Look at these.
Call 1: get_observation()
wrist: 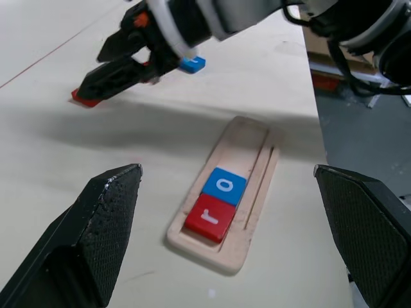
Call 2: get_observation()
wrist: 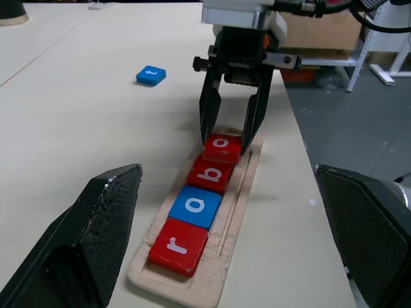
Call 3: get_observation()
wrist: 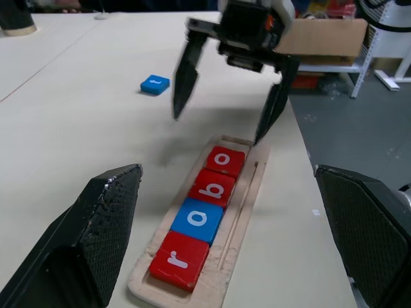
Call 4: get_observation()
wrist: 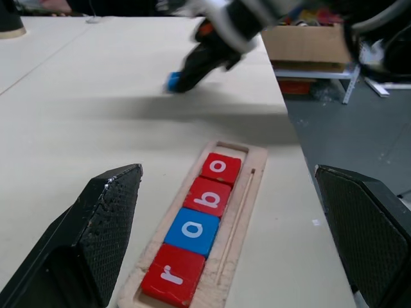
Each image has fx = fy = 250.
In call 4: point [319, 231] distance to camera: 7.3 in
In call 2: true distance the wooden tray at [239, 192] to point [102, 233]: 5.8 in
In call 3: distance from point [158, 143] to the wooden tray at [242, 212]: 4.6 in
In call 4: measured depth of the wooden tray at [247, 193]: 8.3 in
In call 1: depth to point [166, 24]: 8.1 in
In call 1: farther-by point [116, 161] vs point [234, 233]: 1.6 in
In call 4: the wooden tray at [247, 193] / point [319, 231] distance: 2.4 in
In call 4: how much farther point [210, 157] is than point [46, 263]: 6.9 in
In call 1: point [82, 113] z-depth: 10.8 in
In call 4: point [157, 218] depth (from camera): 7.7 in
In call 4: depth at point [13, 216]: 7.7 in
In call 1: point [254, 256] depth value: 7.2 in
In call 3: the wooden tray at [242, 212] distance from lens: 7.8 in
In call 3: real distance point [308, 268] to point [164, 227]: 4.1 in
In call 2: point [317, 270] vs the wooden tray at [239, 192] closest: Point [317, 270]
